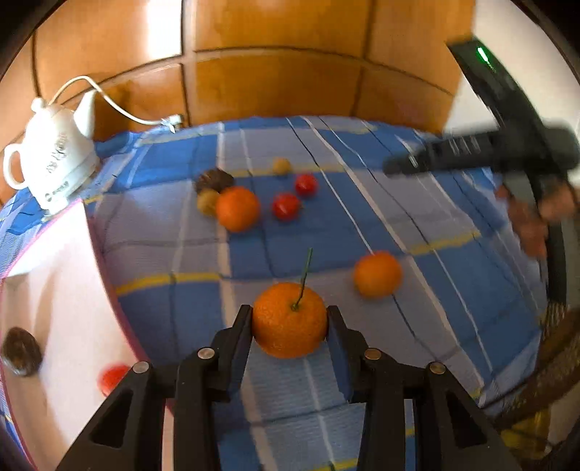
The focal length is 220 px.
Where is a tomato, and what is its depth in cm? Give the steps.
Pixel: (286, 207)
Edge pixels: (279, 219), (292, 193)
Size in the image = sqrt((292 - 279)^2 + (219 - 193)^2) = 29 px
True size: about 2.8 cm
Distance = focal length * true size / size in the image = 220 * 2.8 / 29 = 21.2 cm
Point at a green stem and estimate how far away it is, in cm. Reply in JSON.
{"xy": [301, 295], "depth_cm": 10.2}
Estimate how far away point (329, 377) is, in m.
0.127
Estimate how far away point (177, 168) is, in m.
0.263
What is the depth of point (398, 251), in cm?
20.4
